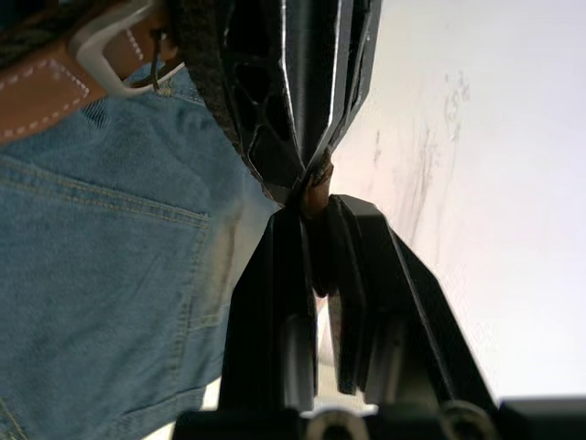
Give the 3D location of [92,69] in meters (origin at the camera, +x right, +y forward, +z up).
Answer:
(-0.053, 0.094, 0.039)

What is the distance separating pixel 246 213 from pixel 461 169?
1.457 feet

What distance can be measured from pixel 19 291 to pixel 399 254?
0.172 metres

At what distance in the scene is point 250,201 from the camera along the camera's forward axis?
0.354m

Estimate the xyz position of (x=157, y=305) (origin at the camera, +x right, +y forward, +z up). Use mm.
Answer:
(-97, 255, -63)

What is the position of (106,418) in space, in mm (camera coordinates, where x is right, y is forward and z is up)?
(-119, 227, -129)

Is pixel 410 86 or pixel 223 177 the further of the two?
pixel 410 86

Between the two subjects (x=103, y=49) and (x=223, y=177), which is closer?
(x=103, y=49)

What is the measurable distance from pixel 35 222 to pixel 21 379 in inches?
3.01

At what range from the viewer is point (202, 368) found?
0.326m

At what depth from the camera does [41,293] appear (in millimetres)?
170

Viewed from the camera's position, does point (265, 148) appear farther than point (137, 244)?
No

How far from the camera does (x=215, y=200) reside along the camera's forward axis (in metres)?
0.294

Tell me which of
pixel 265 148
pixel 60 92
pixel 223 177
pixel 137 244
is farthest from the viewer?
pixel 223 177

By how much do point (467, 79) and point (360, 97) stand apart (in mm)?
631

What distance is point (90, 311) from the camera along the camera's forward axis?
201mm

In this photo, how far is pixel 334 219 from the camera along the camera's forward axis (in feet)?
0.258

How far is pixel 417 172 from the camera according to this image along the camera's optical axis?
648mm

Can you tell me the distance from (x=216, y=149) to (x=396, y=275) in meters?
0.238

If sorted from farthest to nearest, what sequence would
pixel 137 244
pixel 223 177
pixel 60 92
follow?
pixel 223 177, pixel 137 244, pixel 60 92

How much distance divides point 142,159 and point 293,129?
0.167 meters

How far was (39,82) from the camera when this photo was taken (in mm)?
95

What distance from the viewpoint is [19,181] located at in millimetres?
150
